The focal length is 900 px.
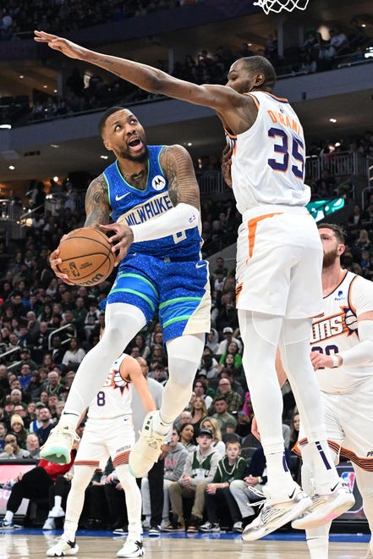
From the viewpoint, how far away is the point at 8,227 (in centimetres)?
3128

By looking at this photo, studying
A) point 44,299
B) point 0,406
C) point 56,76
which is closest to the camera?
point 0,406

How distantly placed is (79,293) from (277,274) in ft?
58.1

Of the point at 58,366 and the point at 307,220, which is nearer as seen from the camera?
the point at 307,220

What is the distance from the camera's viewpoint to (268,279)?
4992mm

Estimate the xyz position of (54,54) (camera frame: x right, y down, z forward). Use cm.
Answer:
(-483, -822, 3294)

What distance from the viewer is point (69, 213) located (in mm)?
29188

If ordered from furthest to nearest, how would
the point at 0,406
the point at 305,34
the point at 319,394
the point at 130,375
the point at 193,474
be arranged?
the point at 305,34, the point at 0,406, the point at 193,474, the point at 130,375, the point at 319,394

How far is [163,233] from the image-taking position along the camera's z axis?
5.82 metres

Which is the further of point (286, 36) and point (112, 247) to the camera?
point (286, 36)

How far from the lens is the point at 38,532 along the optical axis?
11.9m

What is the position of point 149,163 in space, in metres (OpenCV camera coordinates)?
(-0.27, -0.84, 6.50)

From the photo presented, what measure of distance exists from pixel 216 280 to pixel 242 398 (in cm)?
647

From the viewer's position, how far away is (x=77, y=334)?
792 inches

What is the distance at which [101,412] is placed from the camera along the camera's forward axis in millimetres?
9828

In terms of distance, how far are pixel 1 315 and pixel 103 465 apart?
589 inches

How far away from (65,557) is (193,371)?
3120 mm

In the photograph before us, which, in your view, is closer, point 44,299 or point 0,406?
point 0,406

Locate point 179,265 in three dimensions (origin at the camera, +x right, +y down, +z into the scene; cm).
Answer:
(-5, -10, 639)

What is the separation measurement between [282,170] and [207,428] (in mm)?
7316

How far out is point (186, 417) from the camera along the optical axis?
12.8 meters

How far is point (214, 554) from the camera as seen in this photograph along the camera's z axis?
815cm

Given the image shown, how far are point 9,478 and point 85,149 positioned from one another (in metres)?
18.8
